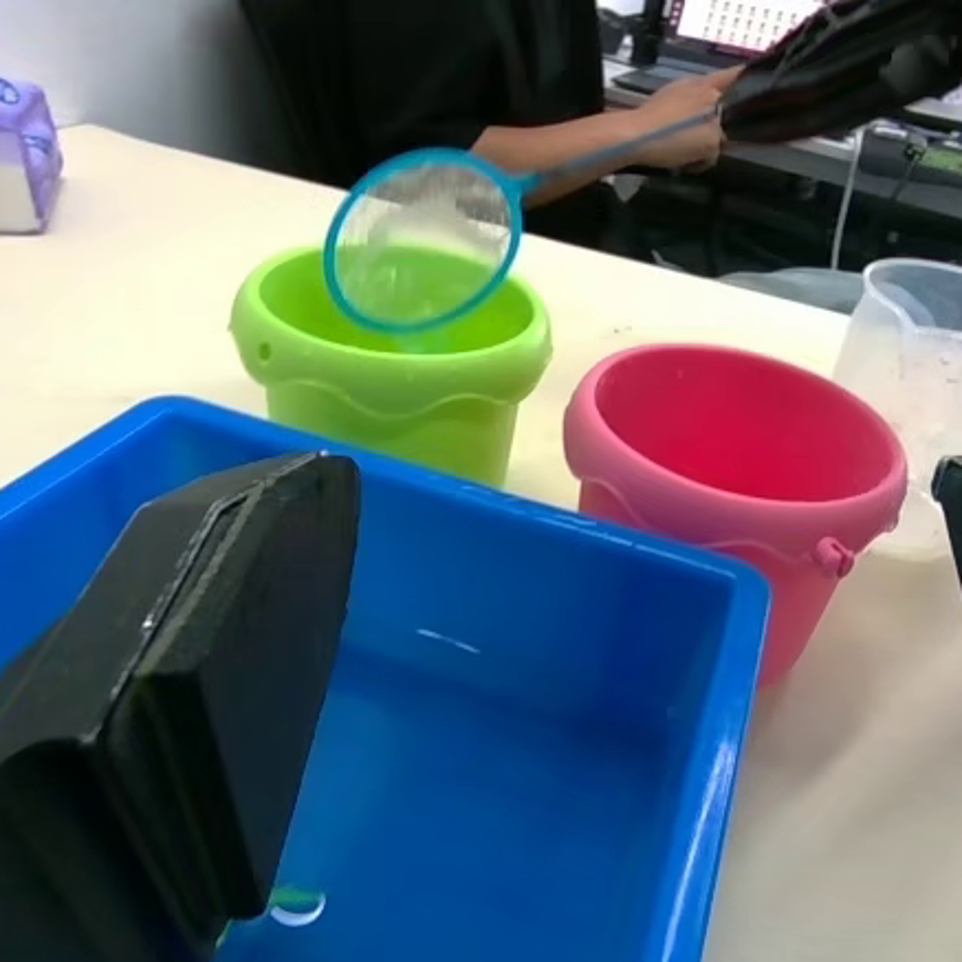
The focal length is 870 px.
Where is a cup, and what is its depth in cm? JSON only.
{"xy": [432, 397], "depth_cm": 28.9}
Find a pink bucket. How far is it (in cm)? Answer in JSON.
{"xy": [736, 452], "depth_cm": 34.2}
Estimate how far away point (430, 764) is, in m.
0.242
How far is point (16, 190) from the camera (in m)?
0.540
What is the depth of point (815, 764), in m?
0.281
